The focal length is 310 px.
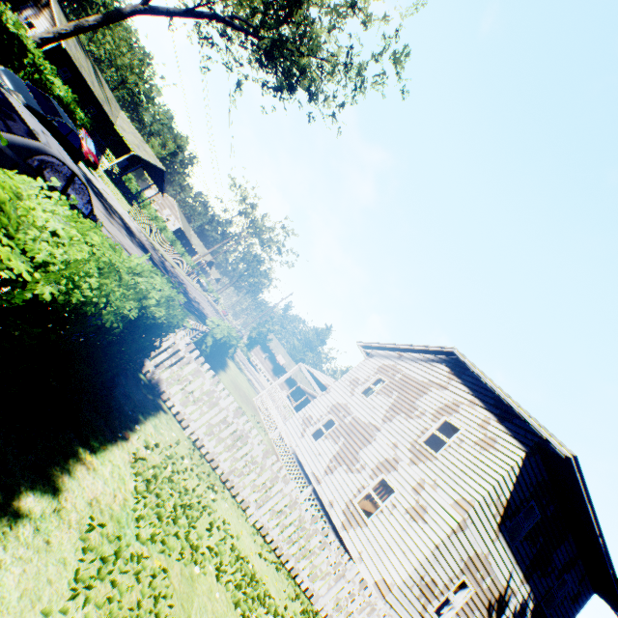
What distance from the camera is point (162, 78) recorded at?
7244 centimetres

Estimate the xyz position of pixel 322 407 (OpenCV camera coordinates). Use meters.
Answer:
(0.75, 5.68, 17.73)

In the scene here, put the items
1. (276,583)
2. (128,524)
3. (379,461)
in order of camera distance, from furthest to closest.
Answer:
(379,461) > (276,583) > (128,524)

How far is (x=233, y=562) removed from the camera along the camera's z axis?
5.15m

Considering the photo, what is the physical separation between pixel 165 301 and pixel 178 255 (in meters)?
45.3

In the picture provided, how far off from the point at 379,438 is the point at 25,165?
1432cm

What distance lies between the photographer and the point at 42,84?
16.3m

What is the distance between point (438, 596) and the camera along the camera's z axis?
985 centimetres

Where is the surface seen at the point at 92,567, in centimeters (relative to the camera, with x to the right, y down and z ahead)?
(-207, 246, 295)

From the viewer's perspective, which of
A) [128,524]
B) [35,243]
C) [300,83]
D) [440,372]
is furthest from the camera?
[300,83]

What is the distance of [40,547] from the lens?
2.65 m

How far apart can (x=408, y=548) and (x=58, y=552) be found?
10272 millimetres

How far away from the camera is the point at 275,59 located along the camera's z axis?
71.9ft

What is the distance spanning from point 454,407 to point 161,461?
466 inches

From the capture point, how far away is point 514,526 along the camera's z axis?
555 inches

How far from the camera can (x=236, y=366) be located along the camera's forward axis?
89.1 feet

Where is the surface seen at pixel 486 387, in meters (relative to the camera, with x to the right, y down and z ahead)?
(7.53, 3.34, 13.12)

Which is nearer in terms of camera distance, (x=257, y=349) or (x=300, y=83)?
(x=300, y=83)

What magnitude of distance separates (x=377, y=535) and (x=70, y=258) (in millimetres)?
12170

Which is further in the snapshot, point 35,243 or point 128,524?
point 128,524

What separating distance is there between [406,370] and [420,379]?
1.24 m

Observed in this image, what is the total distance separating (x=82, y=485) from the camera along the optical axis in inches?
137

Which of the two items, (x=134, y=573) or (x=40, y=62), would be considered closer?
(x=134, y=573)
